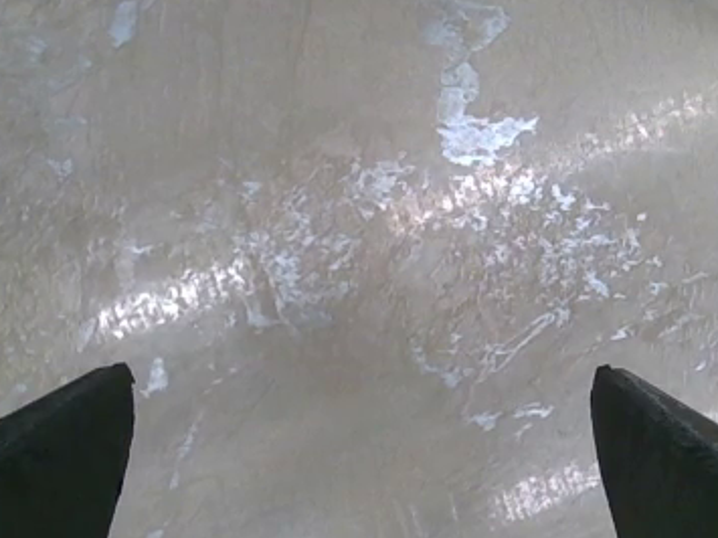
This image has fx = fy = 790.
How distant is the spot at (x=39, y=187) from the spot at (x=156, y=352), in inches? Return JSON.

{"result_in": 2.6}

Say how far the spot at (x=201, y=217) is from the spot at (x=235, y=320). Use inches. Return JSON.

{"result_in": 1.4}

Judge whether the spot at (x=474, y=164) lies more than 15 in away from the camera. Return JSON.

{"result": false}

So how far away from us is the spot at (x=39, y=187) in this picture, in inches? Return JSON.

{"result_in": 10.4}

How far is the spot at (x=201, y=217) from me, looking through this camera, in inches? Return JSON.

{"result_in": 10.4}

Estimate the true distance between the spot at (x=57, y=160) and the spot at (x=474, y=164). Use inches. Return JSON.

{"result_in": 5.4}

